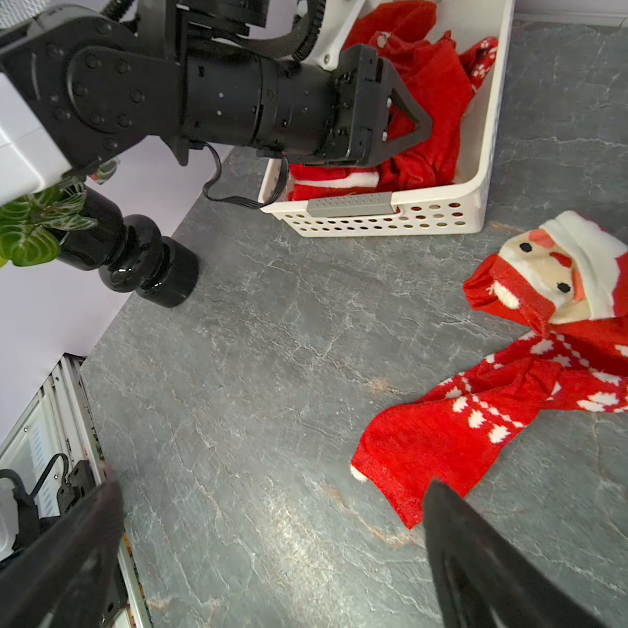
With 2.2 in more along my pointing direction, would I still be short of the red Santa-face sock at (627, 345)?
yes
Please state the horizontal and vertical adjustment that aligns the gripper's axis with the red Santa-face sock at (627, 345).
right 23.5 cm and down 3.8 cm
